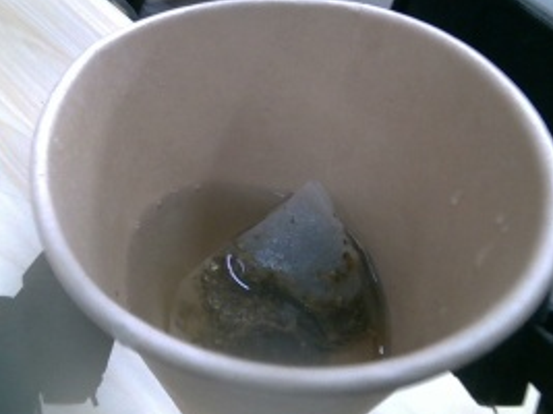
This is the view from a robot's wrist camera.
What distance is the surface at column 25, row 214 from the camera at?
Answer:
The surface at column 25, row 214 sits about 24.0cm away.
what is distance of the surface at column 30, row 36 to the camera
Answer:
It's 33.9cm away.
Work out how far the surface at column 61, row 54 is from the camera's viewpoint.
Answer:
That's 34.0cm.
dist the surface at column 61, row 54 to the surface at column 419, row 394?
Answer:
35.1cm or so.
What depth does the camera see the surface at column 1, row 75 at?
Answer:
Approximately 29.9cm.
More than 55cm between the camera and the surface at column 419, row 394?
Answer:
No
